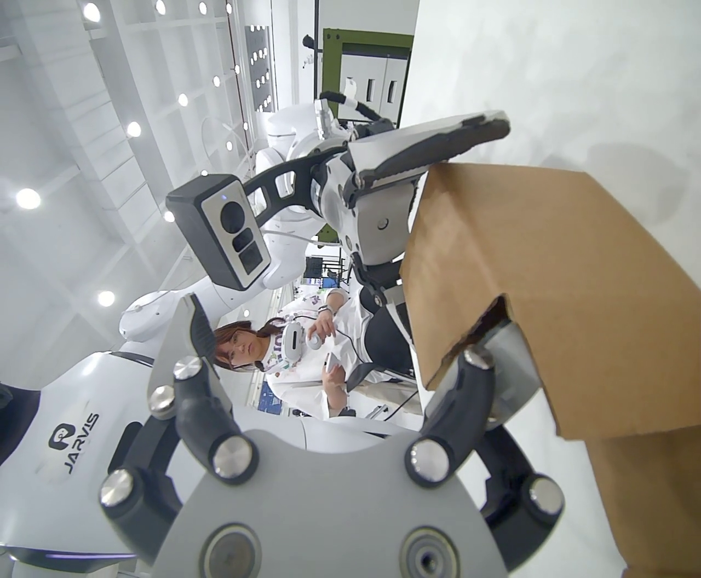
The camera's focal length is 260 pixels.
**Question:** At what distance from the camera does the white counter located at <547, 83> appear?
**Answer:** Roughly 14.4 centimeters.

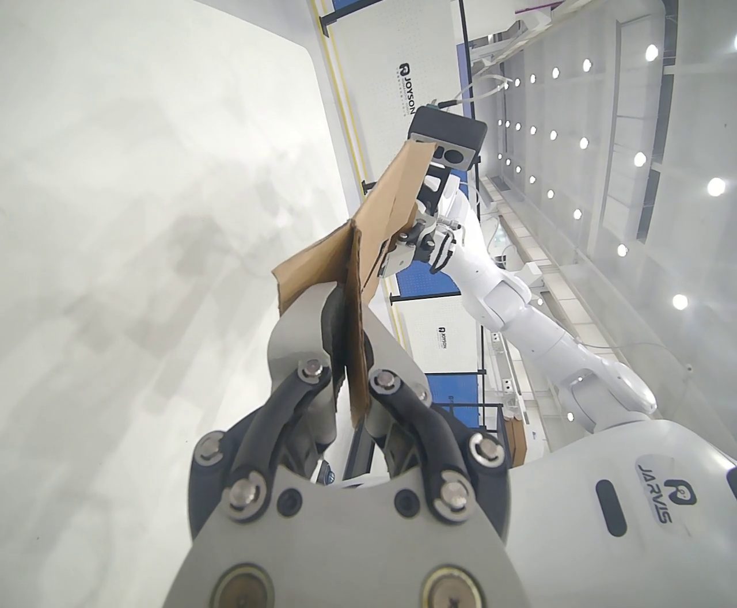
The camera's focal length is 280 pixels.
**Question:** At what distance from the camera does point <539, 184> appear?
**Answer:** Roughly 570.9 centimeters.

